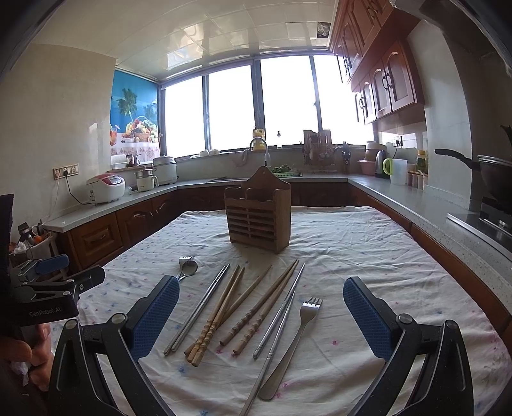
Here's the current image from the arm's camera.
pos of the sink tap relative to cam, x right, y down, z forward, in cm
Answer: (7.6, -57.5, 182.2)
